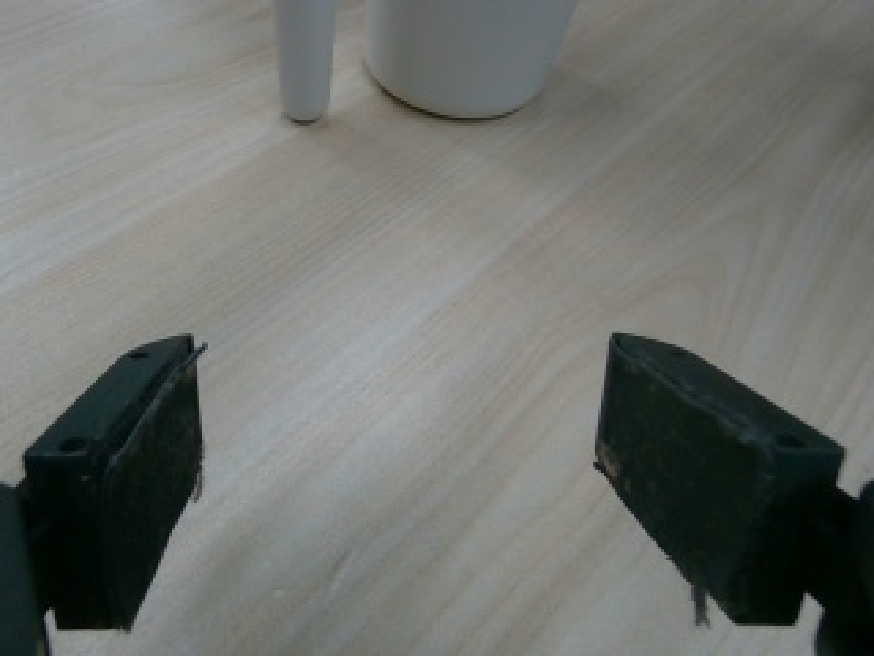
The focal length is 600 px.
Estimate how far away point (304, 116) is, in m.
0.206
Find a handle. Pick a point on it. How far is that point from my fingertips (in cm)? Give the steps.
Where the fingertips would meet: pixel (405, 367), depth ≈ 11.4 cm
Handle: pixel (312, 75), depth ≈ 19.4 cm
Forward = object depth - fingertip depth = 19.4 - 11.4 = 8.0 cm
Right of the fingertips ≈ -2.4 cm
Down from the fingertips ≈ -9.0 cm
Distance = √(forward² + right² + down²) = √(8.0² + (-2.4)² + (-9.0)²) = 12.3 cm
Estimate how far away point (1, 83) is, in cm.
20.7
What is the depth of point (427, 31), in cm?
19.4
